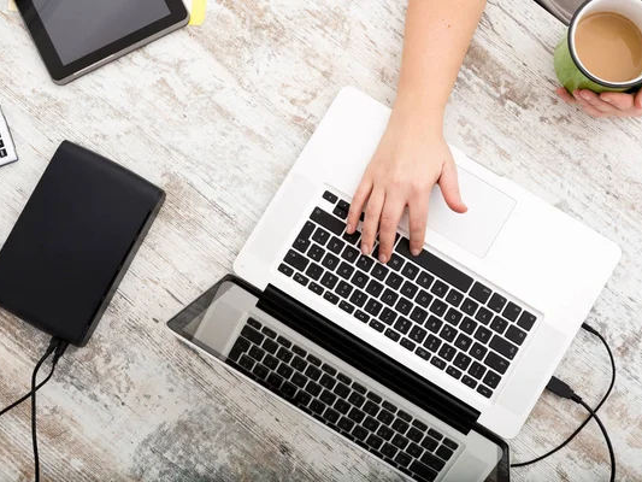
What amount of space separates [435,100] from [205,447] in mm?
509

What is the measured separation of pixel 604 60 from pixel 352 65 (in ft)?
0.96

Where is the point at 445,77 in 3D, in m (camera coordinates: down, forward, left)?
(-0.20, 0.69, -0.15)

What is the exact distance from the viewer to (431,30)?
690 mm

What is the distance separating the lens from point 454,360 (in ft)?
2.23

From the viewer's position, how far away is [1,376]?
0.71 meters

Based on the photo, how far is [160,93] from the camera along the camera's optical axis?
2.39ft

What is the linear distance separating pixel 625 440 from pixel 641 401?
5cm

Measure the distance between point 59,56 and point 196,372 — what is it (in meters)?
0.43

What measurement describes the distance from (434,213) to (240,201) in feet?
0.79

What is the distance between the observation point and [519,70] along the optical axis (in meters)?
0.73

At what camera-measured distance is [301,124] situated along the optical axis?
73cm

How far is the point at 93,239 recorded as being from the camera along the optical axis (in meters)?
0.67

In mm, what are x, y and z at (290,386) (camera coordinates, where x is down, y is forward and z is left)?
(170, 675, 35)

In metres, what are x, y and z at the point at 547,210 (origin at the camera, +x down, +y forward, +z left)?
(-0.04, 0.69, -0.27)

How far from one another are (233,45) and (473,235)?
384mm

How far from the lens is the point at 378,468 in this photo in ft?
2.36

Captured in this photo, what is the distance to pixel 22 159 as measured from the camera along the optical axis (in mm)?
725
